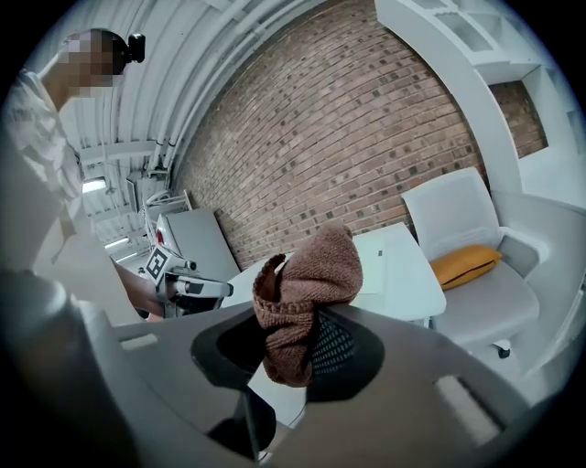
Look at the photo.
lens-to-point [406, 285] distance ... 263 millimetres
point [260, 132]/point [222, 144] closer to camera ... point [260, 132]
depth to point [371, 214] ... 735 millimetres
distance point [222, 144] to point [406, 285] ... 1648 millimetres
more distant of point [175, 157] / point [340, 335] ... point [175, 157]
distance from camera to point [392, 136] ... 546 millimetres
